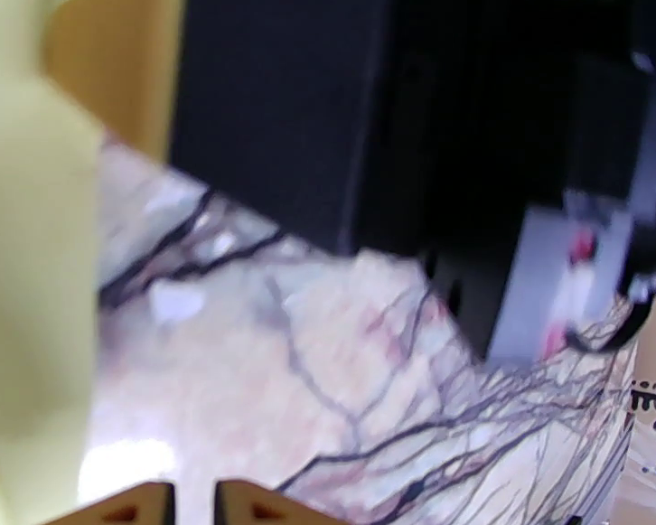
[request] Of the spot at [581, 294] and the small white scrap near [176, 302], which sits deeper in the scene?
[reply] the small white scrap near [176, 302]
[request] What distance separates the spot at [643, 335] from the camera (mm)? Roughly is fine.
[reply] 631 millimeters
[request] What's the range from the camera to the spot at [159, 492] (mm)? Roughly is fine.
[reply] 82 millimeters
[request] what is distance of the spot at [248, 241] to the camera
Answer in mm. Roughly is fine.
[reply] 156 millimeters
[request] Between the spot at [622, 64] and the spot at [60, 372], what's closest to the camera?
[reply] the spot at [622, 64]
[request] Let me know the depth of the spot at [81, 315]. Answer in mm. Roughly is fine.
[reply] 122 millimeters
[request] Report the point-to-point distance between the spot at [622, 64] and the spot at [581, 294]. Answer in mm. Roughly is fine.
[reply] 33 millimeters
